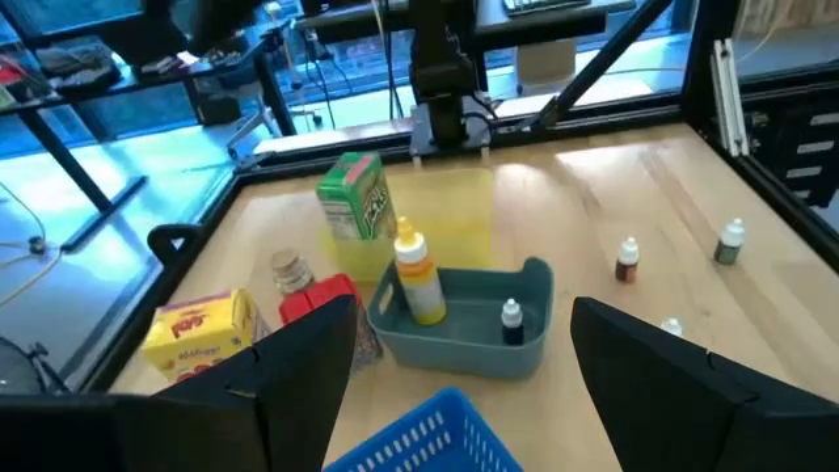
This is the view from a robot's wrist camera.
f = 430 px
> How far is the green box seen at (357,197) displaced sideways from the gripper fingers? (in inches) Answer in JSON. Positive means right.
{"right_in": -3.1}
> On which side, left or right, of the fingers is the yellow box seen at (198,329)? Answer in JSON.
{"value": "left"}
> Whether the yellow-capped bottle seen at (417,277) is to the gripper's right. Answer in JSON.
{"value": false}
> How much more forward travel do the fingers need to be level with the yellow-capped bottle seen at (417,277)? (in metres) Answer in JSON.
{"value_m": 0.250}
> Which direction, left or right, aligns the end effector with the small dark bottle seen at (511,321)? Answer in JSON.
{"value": "right"}
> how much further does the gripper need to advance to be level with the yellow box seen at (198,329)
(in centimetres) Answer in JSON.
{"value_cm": 16.5}
